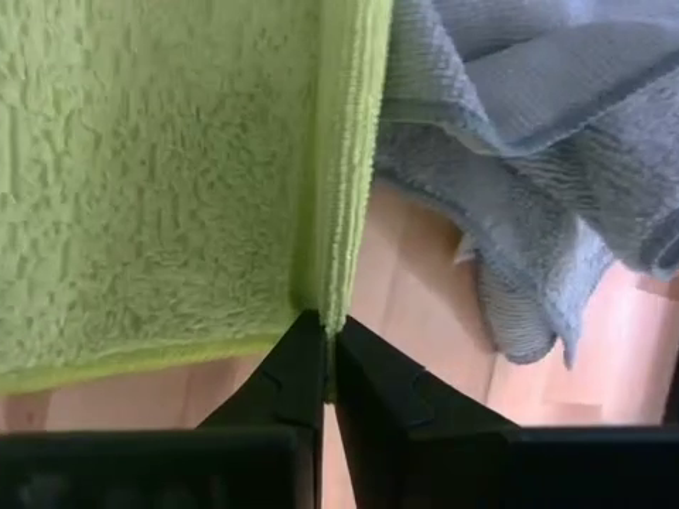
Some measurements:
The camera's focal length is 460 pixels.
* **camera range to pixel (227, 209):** 114 mm
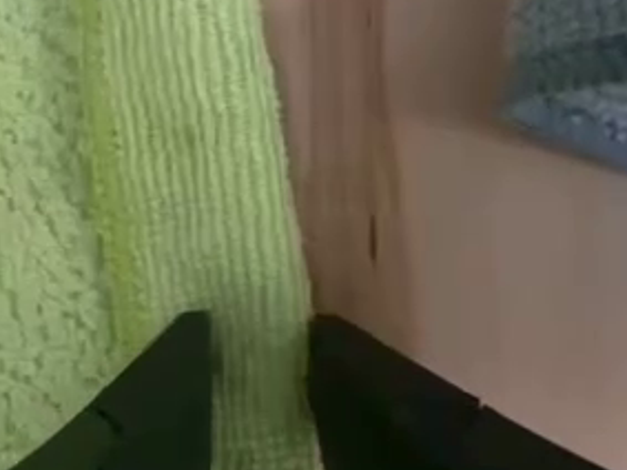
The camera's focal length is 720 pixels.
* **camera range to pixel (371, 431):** 83 mm
